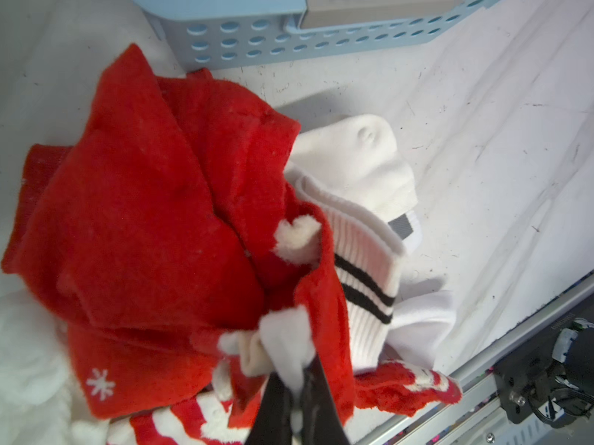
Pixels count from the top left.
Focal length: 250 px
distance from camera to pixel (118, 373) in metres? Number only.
0.105

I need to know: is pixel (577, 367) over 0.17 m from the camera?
Yes.

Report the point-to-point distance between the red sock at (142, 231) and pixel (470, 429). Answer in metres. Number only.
0.363

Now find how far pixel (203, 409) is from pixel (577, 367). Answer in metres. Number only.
0.352

